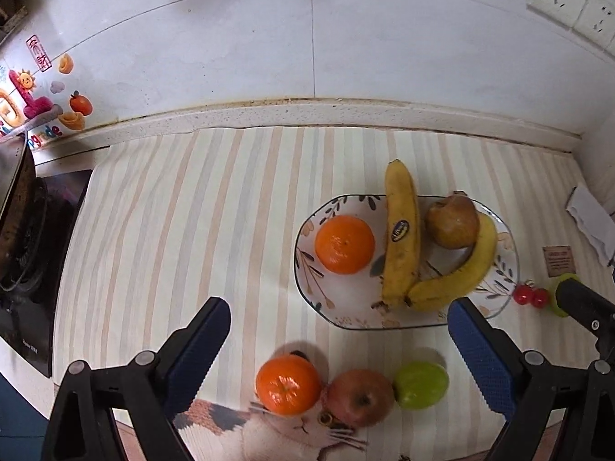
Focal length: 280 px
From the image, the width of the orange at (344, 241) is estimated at 0.06 m.
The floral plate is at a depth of 0.30 m.
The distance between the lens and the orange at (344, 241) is 0.28 m.
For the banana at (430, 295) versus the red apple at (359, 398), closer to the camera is the red apple.
